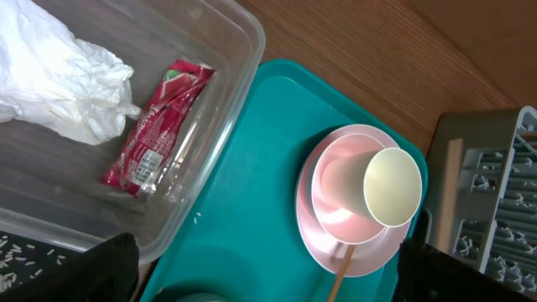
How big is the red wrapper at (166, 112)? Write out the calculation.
Real size ≈ 13.3 cm
Edge pixels: (123, 189), (194, 64)
Size in the image = √((194 - 123)² + (189 - 64)²) = 144 px
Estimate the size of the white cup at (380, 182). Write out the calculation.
Real size ≈ 9.7 cm
Edge pixels: (330, 162), (420, 198)
Size in the image = √((420 - 330)² + (198 - 162)²) = 97 px
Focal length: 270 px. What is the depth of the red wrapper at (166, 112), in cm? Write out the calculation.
Depth = focal length × real size / size in the image = 270 × 13.3 / 144 = 24.9 cm
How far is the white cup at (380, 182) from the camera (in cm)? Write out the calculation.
Depth = focal length × real size / size in the image = 270 × 9.7 / 97 = 27.0 cm
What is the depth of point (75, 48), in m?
0.201
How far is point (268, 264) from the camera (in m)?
0.307
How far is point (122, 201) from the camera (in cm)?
24.5
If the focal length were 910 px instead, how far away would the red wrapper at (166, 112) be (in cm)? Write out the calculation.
Depth = focal length × real size / size in the image = 910 × 13.3 / 144 = 84.0 cm
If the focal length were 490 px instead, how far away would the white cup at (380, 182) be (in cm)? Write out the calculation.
Depth = focal length × real size / size in the image = 490 × 9.7 / 97 = 49.0 cm
